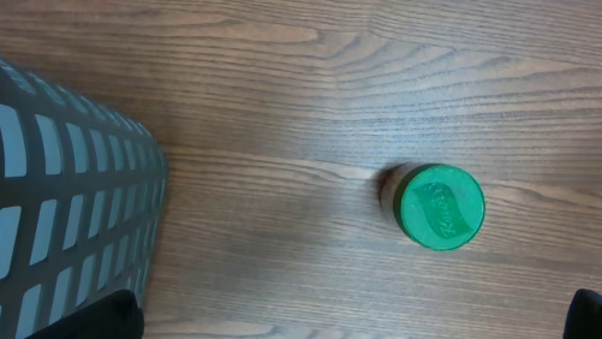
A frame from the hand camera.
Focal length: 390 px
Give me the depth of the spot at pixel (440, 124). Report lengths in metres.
0.366 m
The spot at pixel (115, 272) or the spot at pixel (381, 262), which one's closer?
the spot at pixel (115, 272)
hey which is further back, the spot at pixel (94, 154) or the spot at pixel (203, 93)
the spot at pixel (203, 93)
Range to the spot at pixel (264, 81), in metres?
0.370 m
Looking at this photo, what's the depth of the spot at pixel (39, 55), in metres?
0.375 m
